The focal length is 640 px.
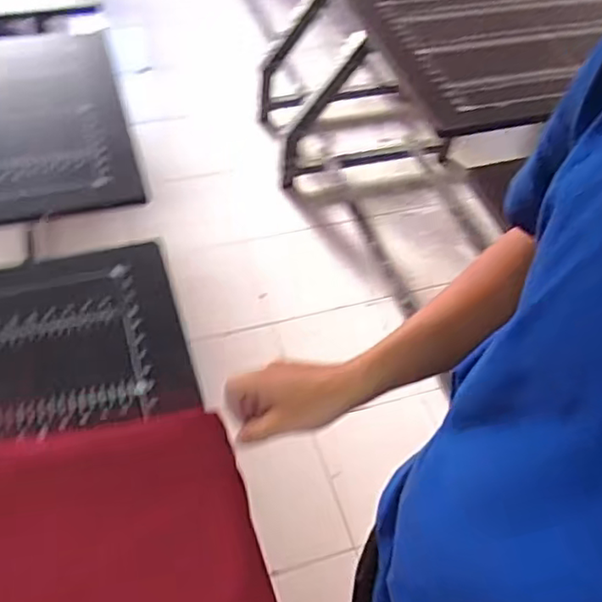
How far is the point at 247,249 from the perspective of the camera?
1.994 m

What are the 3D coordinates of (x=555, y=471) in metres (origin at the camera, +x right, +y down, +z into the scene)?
(0.127, 0.085, 0.330)

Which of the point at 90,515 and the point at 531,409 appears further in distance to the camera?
the point at 90,515

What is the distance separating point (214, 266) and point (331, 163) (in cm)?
57.7

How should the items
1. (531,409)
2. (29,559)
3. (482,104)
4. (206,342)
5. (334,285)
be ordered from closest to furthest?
1. (531,409)
2. (29,559)
3. (482,104)
4. (206,342)
5. (334,285)

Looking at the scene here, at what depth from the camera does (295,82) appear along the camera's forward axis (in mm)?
2366

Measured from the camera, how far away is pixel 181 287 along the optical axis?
182.1cm

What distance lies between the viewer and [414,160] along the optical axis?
90.25 inches

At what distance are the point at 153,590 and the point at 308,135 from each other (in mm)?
1746

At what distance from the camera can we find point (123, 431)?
62.2 centimetres

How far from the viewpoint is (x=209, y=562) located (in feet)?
1.983

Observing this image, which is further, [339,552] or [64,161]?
[339,552]

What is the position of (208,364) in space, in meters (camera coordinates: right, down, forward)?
(-0.251, 0.169, 1.739)

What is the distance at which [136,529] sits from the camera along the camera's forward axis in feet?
1.954

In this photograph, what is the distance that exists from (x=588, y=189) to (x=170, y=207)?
1.821 metres

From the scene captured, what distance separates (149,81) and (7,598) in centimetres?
224.4

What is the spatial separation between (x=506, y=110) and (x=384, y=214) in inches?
44.01

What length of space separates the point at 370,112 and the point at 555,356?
7.116ft

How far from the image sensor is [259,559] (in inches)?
24.34

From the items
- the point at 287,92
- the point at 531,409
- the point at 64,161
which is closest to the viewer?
the point at 531,409

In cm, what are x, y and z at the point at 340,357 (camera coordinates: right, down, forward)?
(10.9, 15.7, 181.6)

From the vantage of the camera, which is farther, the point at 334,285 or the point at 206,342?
the point at 334,285

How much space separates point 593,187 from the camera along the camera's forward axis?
31.1 cm
